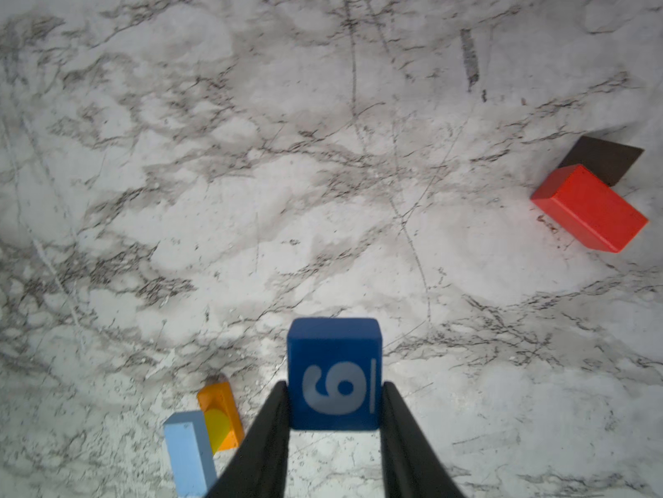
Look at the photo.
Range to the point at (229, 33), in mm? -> 248 mm
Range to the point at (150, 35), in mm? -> 260 mm
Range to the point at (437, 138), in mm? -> 230 mm
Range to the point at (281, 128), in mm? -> 250 mm
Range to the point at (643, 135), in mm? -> 207 mm
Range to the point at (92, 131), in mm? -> 282 mm
